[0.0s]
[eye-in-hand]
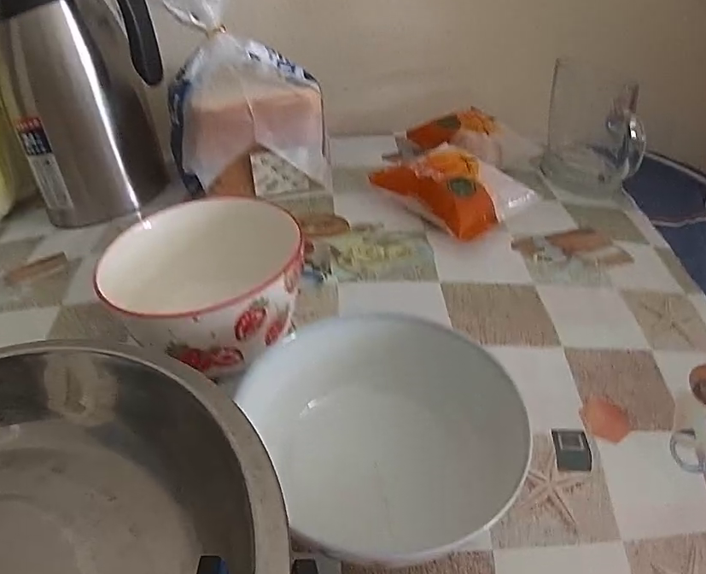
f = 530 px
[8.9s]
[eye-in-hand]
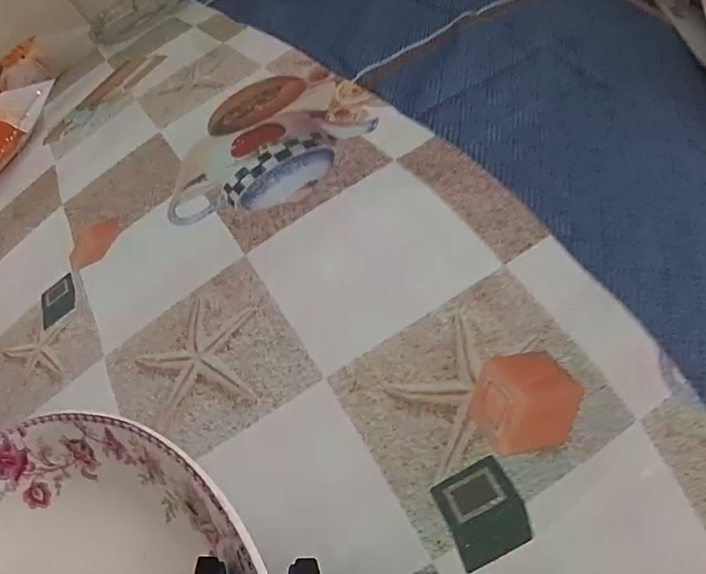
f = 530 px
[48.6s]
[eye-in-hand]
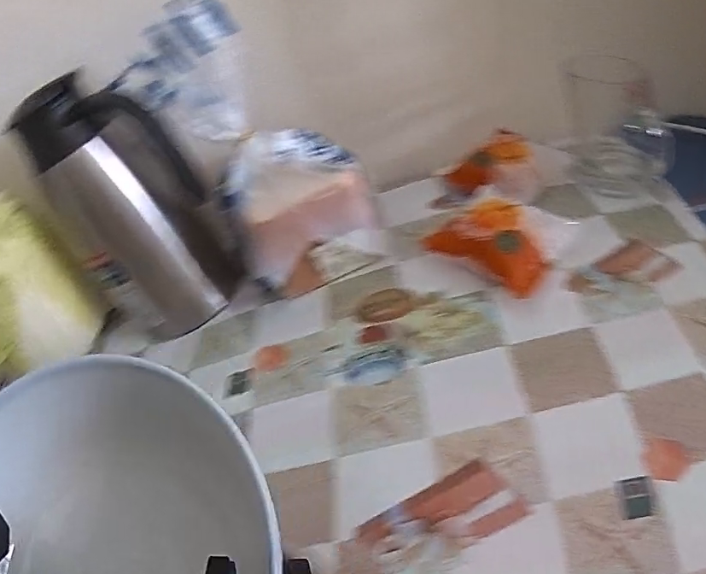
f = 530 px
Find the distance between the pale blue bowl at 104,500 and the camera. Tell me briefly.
Roughly 13.2 cm from the viewpoint.

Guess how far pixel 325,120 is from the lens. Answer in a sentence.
The camera is 54.2 cm from pixel 325,120.

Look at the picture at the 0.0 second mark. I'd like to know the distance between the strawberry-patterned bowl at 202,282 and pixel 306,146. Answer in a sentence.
I'd say 15.8 cm.

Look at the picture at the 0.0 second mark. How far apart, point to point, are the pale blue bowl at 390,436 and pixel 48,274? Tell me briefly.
Around 31.8 cm, point to point.

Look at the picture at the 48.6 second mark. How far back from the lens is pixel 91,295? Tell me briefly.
Close to 53.3 cm.

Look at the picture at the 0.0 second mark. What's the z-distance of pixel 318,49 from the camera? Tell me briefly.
Maybe 51.2 cm.

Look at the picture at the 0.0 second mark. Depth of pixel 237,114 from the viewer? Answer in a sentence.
The depth is 38.1 cm.

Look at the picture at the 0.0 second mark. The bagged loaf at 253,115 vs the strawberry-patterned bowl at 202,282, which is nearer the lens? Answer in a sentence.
I'd say the strawberry-patterned bowl.

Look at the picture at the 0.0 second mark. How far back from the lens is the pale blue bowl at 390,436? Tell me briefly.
Approximately 22.3 cm.

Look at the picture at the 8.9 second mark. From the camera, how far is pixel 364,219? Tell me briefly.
Estimated at 18.5 cm.

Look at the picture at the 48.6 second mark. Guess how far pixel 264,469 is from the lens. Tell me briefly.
Approximately 35.0 cm.

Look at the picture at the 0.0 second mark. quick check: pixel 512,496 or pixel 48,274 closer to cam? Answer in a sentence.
It looks like pixel 512,496 is nearer.

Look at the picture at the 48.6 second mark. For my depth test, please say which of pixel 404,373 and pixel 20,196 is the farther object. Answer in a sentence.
It would be pixel 20,196.

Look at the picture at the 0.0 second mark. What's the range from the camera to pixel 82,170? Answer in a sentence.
It's roughly 41.5 cm from the lens.

